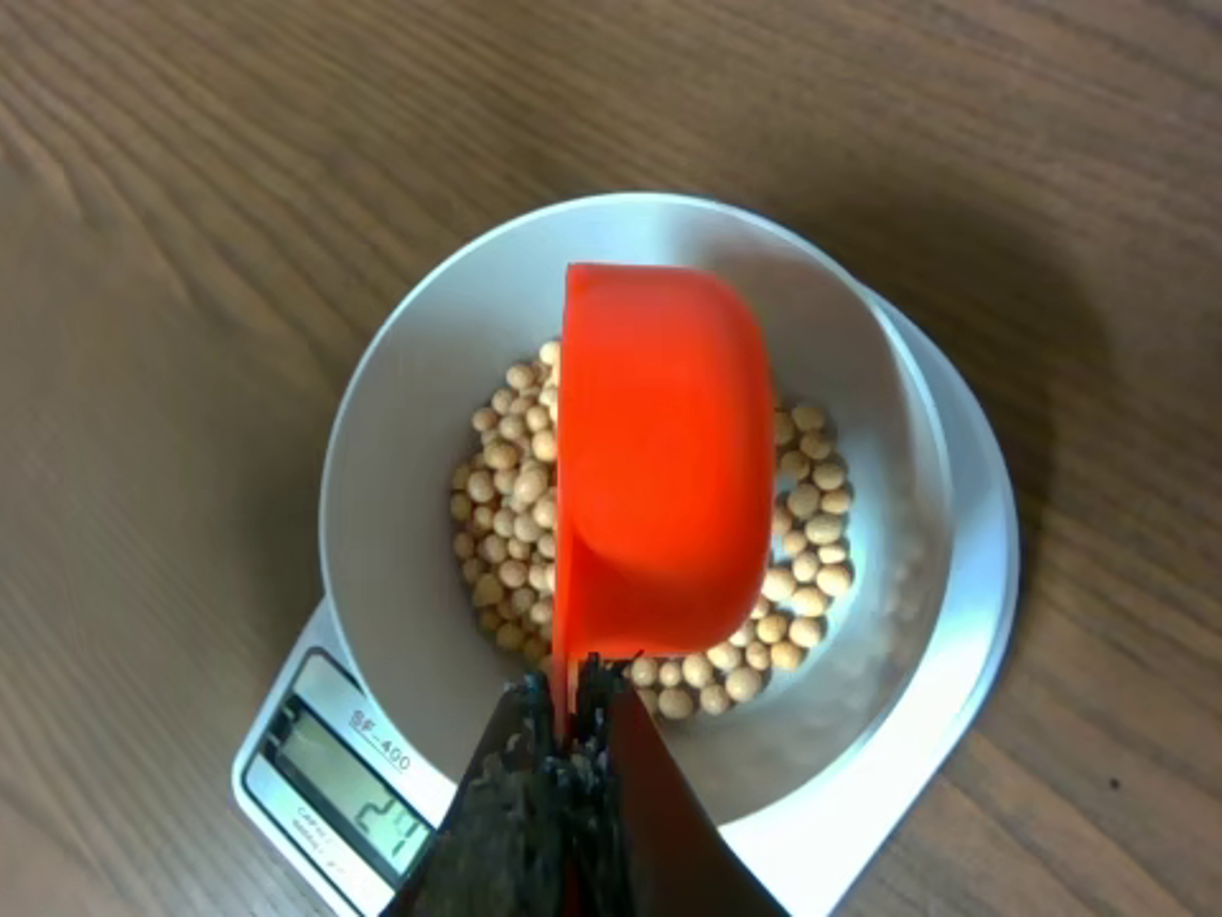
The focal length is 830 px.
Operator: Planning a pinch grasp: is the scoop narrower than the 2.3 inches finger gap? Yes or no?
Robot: yes
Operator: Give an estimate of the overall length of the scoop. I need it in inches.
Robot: About 2.0 inches.
